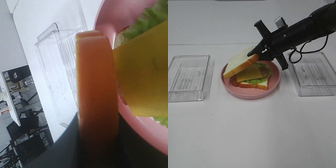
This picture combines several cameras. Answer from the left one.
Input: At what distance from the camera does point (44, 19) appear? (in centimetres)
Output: 45 cm
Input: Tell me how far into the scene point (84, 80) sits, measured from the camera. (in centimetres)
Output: 9 cm
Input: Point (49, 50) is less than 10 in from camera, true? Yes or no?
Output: no
